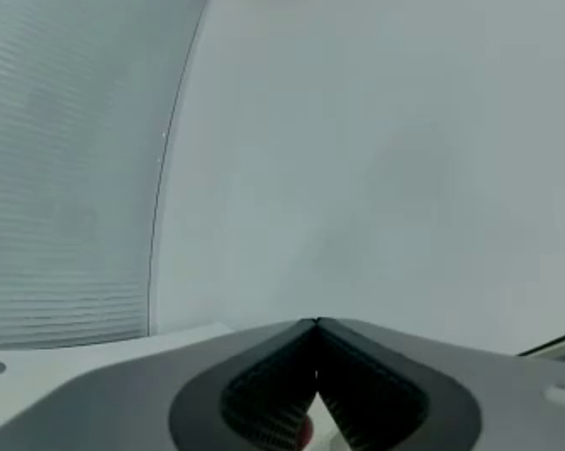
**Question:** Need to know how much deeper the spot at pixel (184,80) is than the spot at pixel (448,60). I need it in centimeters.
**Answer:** Approx. 30.0 cm

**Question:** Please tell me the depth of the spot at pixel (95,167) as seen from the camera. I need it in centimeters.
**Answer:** Approx. 66.0 cm

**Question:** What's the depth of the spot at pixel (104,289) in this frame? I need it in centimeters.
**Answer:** Approx. 70.6 cm

